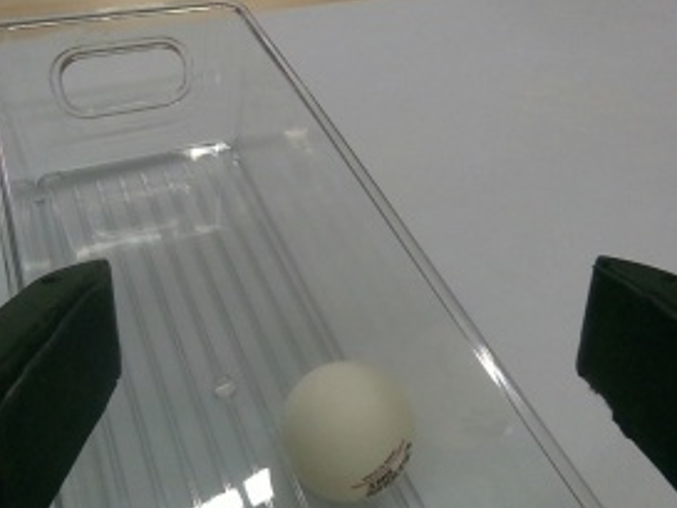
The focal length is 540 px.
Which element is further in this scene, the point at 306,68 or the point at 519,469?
the point at 306,68

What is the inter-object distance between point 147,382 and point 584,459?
15.9 centimetres

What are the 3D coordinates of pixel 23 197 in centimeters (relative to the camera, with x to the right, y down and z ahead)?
(-13.7, -2.5, 22.2)

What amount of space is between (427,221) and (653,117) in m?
0.19

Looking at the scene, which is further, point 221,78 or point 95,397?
point 221,78

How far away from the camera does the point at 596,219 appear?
282 mm

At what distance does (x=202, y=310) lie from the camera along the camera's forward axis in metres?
0.21

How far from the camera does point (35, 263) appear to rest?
0.20 meters

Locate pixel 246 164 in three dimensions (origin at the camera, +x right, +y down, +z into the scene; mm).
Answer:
(-45, -44, 260)

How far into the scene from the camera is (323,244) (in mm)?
240

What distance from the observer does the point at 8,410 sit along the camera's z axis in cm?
6.0

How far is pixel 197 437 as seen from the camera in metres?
0.18

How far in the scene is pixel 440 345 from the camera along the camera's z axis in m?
0.22

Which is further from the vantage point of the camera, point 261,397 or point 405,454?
point 261,397

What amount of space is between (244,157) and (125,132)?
0.06 m

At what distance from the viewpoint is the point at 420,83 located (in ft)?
1.09

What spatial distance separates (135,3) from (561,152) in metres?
0.30

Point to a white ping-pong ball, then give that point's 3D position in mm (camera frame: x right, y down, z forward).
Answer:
[345, 432], at (2, 49, 148)
